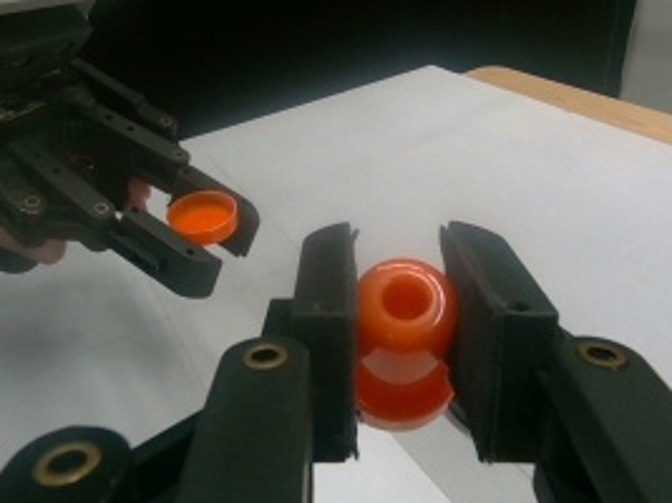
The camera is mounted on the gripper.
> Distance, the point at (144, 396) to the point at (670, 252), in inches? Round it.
12 inches
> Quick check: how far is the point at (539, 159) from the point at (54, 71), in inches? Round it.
13 inches
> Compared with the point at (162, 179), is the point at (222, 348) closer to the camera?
no
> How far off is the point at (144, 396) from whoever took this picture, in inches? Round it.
11 inches
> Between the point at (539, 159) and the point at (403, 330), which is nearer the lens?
the point at (403, 330)
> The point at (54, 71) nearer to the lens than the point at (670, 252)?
yes
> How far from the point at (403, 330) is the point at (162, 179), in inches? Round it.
7 inches
